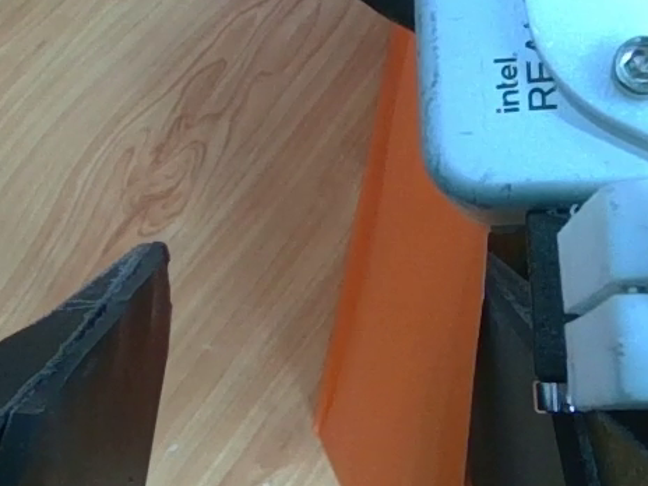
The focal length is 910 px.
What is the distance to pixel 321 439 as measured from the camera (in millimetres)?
357

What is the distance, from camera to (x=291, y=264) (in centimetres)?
38.5

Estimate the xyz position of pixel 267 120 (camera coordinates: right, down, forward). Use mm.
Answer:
(-25, -53, 390)

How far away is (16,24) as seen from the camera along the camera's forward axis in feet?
1.243

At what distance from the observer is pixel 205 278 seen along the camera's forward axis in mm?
380

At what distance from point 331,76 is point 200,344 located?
0.128 m

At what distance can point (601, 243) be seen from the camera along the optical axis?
80 millimetres

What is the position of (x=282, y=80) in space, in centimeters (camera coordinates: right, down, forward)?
(-1.8, -7.2, 39.3)

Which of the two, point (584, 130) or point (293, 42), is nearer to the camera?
point (584, 130)

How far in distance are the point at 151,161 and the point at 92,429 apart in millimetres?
289

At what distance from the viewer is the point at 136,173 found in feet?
1.246

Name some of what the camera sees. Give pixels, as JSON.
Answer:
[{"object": "orange bag wall", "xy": [415, 337]}]

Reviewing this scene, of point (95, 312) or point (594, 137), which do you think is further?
point (95, 312)

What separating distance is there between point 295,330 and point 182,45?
0.431 ft

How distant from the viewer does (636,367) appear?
78 millimetres

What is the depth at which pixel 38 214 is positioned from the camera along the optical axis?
373 mm

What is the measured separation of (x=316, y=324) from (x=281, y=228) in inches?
1.69

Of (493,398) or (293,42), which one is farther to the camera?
(293,42)
